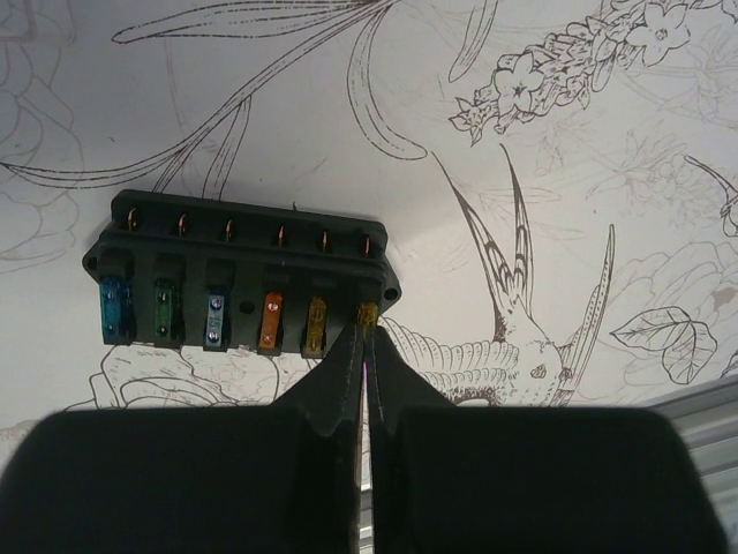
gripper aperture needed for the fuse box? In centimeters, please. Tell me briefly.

Maybe 5.1 centimeters.

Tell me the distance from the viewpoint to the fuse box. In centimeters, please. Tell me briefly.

Looks like 15.1 centimeters.

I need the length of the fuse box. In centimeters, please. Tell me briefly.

About 10.6 centimeters.

